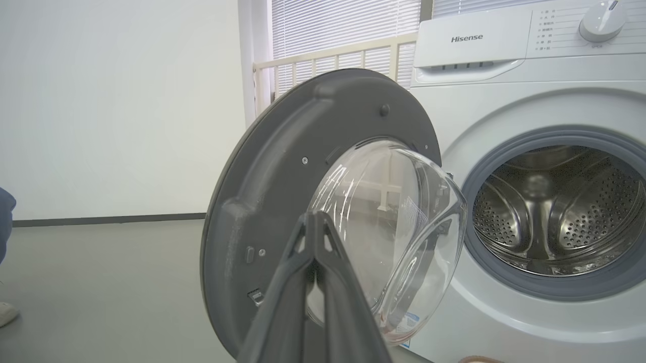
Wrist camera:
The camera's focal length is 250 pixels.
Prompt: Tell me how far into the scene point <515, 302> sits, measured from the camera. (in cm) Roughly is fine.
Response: Approximately 51 centimeters

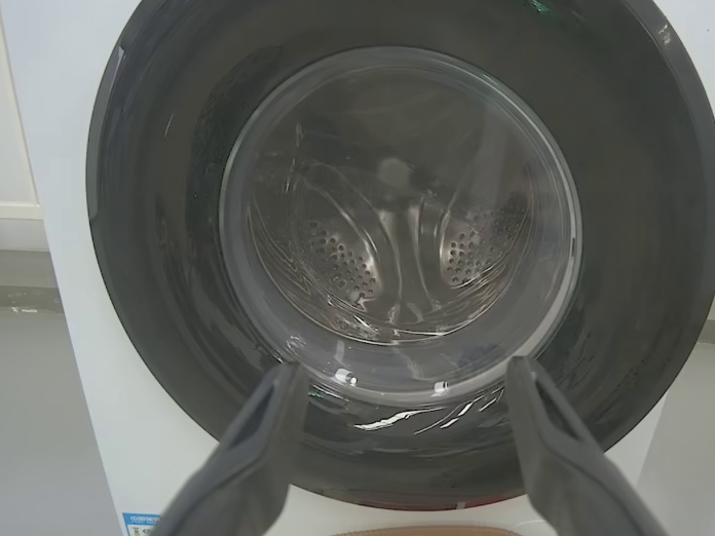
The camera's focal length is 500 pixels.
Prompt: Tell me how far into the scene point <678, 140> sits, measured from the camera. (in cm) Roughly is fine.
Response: Approximately 37 centimeters

